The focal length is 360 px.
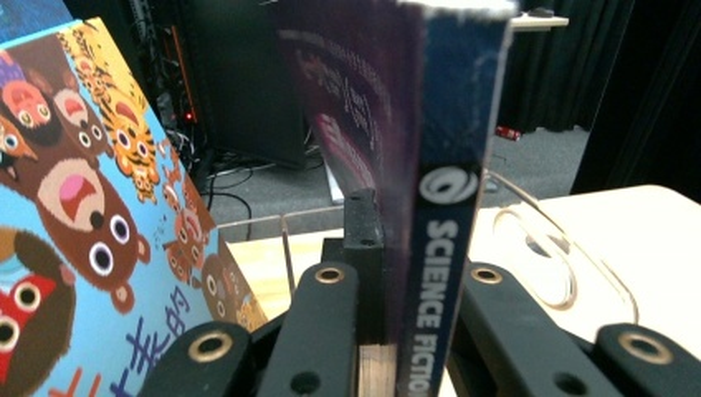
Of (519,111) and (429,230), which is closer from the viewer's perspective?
(429,230)

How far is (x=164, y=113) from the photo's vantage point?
157.1 centimetres

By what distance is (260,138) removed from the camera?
5.622 ft

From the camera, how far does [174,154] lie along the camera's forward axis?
214mm

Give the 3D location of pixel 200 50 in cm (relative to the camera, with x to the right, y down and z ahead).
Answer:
(-68.9, -68.1, 163.3)

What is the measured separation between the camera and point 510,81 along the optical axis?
218.7 cm

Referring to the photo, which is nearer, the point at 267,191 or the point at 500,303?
the point at 500,303

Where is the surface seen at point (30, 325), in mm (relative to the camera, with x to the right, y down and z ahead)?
(-82, 32, 91)

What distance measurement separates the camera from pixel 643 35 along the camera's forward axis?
112.7 centimetres

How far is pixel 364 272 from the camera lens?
3.27 inches

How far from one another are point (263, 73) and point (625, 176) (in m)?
1.467

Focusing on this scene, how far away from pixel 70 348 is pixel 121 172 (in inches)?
3.02

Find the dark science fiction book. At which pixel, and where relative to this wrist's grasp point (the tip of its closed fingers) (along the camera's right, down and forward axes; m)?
(450, 248), offset (0.005, 0.000, -0.061)

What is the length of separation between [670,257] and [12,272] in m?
0.543

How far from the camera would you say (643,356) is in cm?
5.5

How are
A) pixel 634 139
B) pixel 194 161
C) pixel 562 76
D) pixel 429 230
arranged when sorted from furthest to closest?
1. pixel 562 76
2. pixel 194 161
3. pixel 634 139
4. pixel 429 230

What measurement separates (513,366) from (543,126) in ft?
8.902

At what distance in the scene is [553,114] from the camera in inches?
91.86
